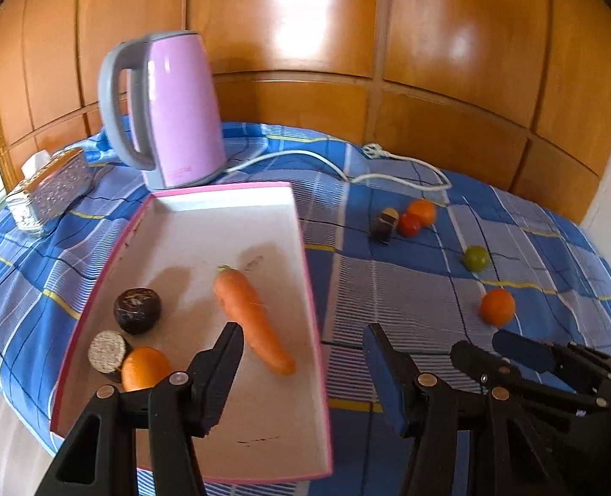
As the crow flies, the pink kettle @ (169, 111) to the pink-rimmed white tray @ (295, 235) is 24 centimeters.
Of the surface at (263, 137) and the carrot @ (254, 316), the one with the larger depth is the surface at (263, 137).
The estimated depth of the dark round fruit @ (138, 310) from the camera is 17 centimeters.
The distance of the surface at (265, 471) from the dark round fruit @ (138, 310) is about 15 centimeters.
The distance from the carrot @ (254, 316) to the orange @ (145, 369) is 8 centimeters.
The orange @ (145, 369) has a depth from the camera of 13 centimeters.
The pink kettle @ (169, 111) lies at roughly 27 centimeters from the camera.
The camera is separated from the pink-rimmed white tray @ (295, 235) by 24 centimeters.
